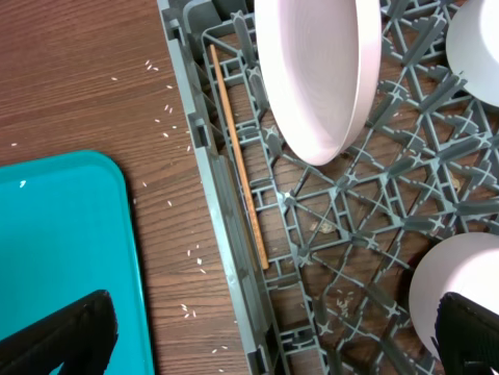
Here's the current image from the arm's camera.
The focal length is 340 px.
Question: How much approach distance remains between the fingertips and the dish rack near (456, 166)?
Answer: 9.3 inches

Question: Along the approach vector, what's the offset from the TCP to the thin wooden stick near (213, 53)?
Answer: 12.2 inches

Question: How far must I translate sideways so my jaws align with the teal tray near (41, 248)?
Answer: left by 10.3 inches

